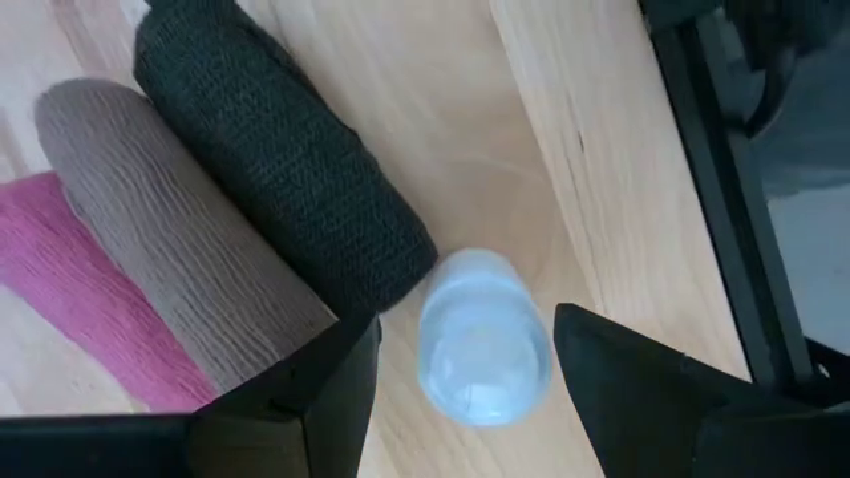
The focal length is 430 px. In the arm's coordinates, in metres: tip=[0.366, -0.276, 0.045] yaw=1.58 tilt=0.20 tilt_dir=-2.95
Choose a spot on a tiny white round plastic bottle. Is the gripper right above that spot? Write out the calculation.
Tiny white round plastic bottle: pixel (482, 339)
Where the gripper would land: (468, 318)
Error right in the image ~ 0.004 m
Error up in the image ~ -0.004 m
Image right, in the arm's axes = (cos(yaw), sin(yaw)) = (cos(1.58), sin(1.58)) = (-0.009, 1.000)
Image up, in the arm's axes = (-sin(yaw), cos(yaw)) = (-1.000, -0.009)
Move = error right * image right + error up * image up = 0.004 * (-0.009, 1.000) + (-0.004) * (-1.000, -0.009) = (0.004, 0.004) m
Goal = tip + move = (0.366, -0.276) + (0.004, 0.004) = (0.370, -0.272) m
Distance to move = sqrt(0.004**2 + 0.004**2) = 0.006 m
Lined up (within 0.02 m)? 0.006 < 0.02, so yes
